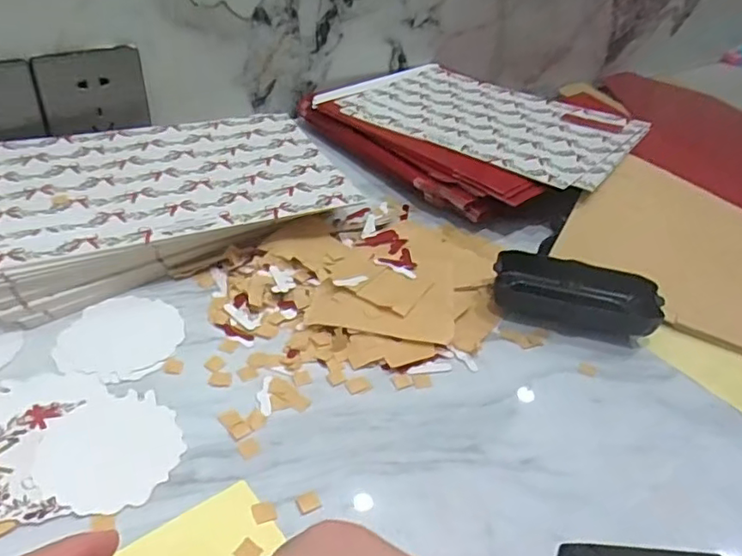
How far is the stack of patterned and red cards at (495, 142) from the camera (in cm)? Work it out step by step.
Edges: (298, 110), (619, 164)
Real span ≈ 32.5 cm
Apparent span = √((619 − 298)² + (164 − 110)²) = 326 px
Focal length ≈ 600 px
Distance = focal length × real span / apparent span = 600 × 32.5 / 326 = 59.8 cm
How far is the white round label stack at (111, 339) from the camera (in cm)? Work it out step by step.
Edges: (52, 350), (184, 330)
Real span ≈ 8.3 cm
Apparent span = √((184 − 52)² + (350 − 330)²) = 134 px
Distance = focal length × real span / apparent span = 600 × 8.3 / 134 = 37.2 cm
